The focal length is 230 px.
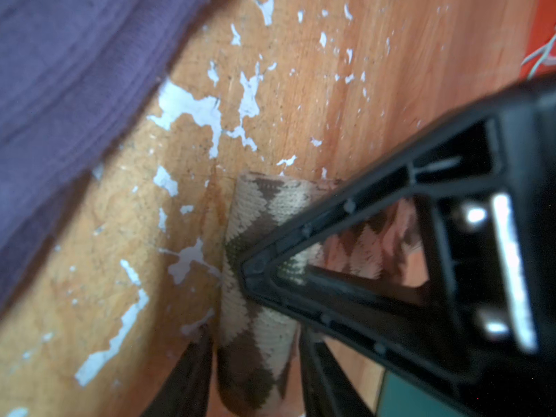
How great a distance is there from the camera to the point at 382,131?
16.7cm

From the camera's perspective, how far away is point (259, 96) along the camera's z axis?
0.317ft

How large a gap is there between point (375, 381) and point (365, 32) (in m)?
0.277

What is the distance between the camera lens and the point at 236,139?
0.093m

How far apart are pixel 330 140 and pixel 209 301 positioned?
9.9 centimetres

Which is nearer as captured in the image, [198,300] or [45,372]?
[45,372]

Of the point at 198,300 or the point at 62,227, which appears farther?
the point at 198,300

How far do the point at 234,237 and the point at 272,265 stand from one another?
0.062ft

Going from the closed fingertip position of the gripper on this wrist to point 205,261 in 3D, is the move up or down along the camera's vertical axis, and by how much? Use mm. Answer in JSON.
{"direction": "up", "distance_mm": 28}

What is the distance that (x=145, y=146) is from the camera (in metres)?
0.071

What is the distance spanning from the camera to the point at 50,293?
6.2 centimetres

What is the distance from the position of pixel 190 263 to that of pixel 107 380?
4.5 centimetres

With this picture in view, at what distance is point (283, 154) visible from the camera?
11.1cm

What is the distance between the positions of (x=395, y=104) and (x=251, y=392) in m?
0.183

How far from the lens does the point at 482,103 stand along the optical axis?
0.043 meters

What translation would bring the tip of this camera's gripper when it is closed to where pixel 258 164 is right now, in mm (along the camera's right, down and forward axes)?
(1, -66, 7)

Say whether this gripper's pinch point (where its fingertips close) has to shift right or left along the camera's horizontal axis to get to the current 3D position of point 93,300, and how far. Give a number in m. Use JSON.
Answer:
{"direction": "left", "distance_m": 0.049}

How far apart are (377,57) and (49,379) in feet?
0.671

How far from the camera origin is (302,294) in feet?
0.248

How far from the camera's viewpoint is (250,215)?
0.268ft

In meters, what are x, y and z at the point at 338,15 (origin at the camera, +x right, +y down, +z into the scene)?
(0.030, -0.091, 0.119)

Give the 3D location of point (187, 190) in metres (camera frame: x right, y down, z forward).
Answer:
(-0.033, -0.006, 0.083)

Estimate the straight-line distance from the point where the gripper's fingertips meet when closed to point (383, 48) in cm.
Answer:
16.9

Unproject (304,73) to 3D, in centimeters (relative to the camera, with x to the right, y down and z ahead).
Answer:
(1.2, -6.0, 11.1)
